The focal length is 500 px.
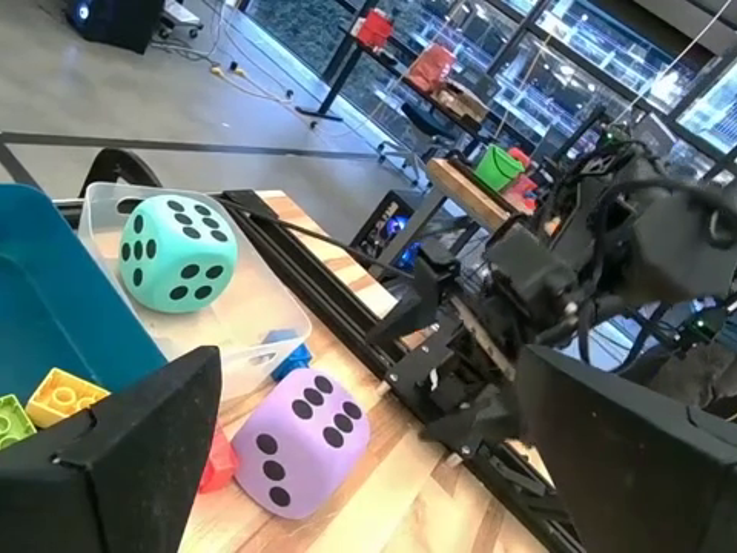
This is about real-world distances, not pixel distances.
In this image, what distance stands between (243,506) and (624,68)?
15.140 feet

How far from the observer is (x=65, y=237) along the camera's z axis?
361mm

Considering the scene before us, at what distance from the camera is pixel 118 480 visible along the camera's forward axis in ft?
0.202

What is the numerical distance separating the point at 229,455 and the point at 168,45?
4123 mm

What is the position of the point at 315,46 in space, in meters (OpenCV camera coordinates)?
(-0.538, -2.292, 4.944)

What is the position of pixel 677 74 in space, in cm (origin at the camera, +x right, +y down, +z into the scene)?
(233.4, -152.9, 392.9)

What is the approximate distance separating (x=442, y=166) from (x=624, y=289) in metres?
1.543

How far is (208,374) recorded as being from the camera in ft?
0.306

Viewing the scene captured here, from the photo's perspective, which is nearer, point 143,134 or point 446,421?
point 446,421

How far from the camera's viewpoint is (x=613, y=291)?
0.352 meters

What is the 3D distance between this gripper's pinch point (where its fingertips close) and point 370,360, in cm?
48.1

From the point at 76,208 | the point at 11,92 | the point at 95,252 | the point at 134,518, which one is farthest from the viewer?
the point at 11,92

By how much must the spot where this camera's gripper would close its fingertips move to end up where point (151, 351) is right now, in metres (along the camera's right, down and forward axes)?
(-0.151, 0.031, 0.219)

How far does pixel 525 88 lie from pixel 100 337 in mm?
4522

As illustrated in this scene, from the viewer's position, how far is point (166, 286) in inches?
16.45

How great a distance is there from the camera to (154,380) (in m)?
0.083

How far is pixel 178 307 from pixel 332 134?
4.229m

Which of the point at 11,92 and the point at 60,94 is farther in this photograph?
the point at 60,94

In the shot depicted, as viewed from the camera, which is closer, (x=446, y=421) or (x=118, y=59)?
(x=446, y=421)

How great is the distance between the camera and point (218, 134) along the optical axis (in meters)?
3.047

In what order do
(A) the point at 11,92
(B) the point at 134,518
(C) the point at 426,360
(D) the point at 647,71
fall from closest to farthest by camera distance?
(B) the point at 134,518 < (C) the point at 426,360 < (A) the point at 11,92 < (D) the point at 647,71

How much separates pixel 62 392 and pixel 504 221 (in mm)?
1582

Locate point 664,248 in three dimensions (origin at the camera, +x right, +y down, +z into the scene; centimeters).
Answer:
(17.5, -1.7, 30.7)

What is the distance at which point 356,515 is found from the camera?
1.358 feet

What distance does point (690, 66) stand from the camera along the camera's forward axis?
3895 millimetres

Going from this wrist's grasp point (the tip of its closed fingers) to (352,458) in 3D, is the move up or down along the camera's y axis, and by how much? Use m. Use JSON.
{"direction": "down", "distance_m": 0.109}

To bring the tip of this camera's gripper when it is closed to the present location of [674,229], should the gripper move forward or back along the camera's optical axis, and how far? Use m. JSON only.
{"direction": "forward", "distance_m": 0.201}
